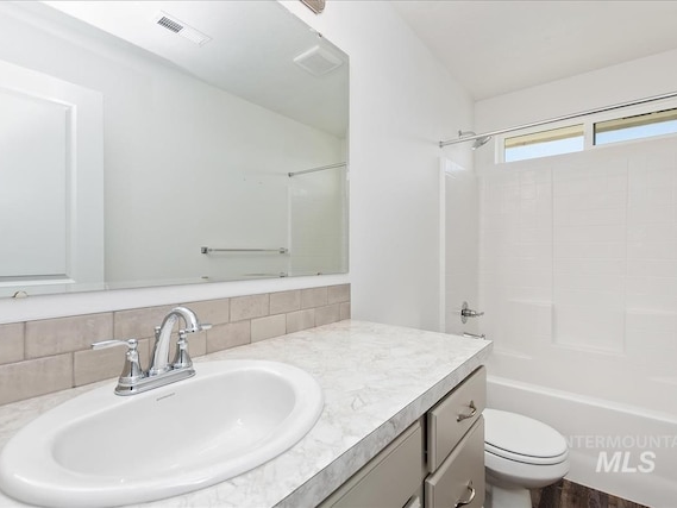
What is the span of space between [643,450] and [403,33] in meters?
2.36

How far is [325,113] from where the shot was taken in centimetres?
136

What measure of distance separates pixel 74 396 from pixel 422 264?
5.62 feet

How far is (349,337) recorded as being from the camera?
1.12m

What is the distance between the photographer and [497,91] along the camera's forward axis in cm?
274

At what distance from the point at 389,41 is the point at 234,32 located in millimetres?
961

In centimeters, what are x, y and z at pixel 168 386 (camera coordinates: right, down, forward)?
(-34, 26, 69)

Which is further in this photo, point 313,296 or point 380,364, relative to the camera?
point 313,296

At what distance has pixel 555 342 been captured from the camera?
8.35 ft

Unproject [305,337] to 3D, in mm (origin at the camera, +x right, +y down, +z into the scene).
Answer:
(-108, 263, 1118)

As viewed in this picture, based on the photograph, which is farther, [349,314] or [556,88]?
[556,88]

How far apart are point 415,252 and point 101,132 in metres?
1.55

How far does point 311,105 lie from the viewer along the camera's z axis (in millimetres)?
1322

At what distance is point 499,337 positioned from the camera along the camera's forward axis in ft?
8.94

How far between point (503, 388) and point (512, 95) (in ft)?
6.99

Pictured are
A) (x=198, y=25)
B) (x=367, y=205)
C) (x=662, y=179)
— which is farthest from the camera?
(x=662, y=179)

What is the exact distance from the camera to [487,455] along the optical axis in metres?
1.51

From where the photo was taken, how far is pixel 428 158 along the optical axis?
2123 millimetres

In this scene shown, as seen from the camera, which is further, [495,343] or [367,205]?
[495,343]

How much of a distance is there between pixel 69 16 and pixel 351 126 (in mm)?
957

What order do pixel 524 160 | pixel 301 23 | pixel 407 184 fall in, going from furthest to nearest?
pixel 524 160 → pixel 407 184 → pixel 301 23

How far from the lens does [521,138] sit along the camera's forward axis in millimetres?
2859

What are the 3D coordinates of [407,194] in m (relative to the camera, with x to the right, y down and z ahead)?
(0.36, -0.31, 1.88)
